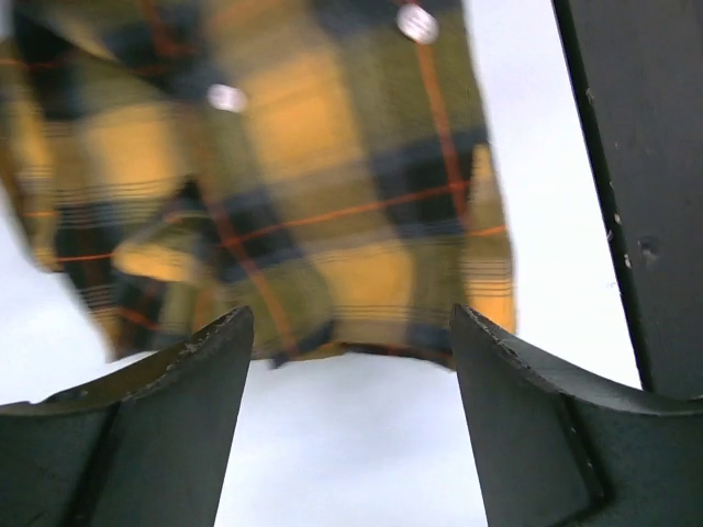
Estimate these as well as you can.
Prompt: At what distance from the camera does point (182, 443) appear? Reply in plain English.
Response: About 0.088 m from the camera.

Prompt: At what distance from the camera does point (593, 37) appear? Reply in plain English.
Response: About 0.246 m from the camera.

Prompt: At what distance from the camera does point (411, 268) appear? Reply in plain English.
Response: About 0.235 m from the camera.

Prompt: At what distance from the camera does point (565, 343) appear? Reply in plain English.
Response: About 0.284 m from the camera.

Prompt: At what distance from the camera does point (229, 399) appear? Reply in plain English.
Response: About 0.119 m from the camera.

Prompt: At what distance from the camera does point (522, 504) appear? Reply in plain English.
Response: About 0.086 m from the camera.

